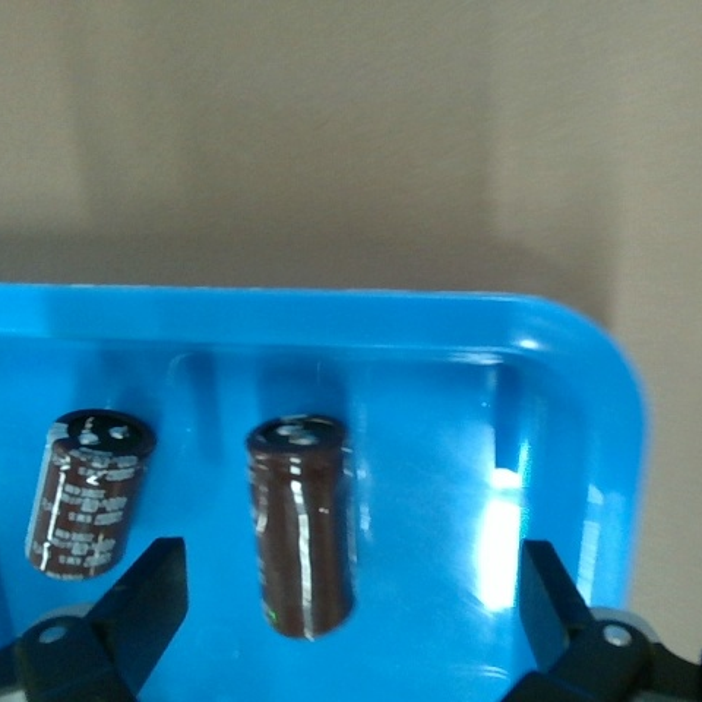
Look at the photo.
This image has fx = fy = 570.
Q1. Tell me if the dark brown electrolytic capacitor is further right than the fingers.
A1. No.

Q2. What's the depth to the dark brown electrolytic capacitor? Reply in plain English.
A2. That's 0.158 m.

